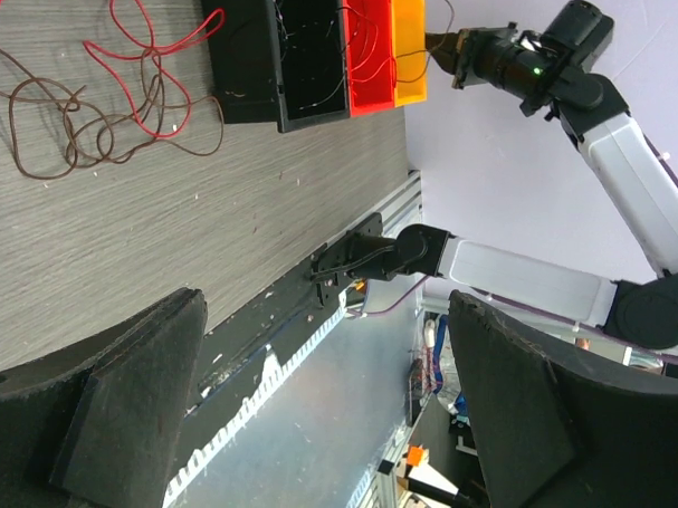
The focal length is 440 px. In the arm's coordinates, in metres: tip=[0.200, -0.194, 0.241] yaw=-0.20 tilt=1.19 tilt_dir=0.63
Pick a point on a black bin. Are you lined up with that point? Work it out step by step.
Black bin: at (278, 60)
Going straight down, the gripper lands at: (3, 248)
Offset right in the picture: about 0.176 m
Offset up in the picture: about 0.141 m
Picture right, in the arm's axes = (cos(yaw), sin(yaw)) = (cos(-0.20), sin(-0.20)) = (0.980, -0.199)
Picture up, in the arm's axes = (-sin(yaw), cos(yaw)) = (0.199, 0.980)
Move = offset right * picture right + offset up * picture up = 0.176 * (0.980, -0.199) + 0.141 * (0.199, 0.980) = (0.201, 0.103) m
New position = tip + move = (0.200, -0.194) + (0.201, 0.103) = (0.401, -0.091) m
Distance to move = sqrt(0.201^2 + 0.103^2) = 0.226 m
Lined up (within 0.02 m)? 0.226 >= 0.02, so no
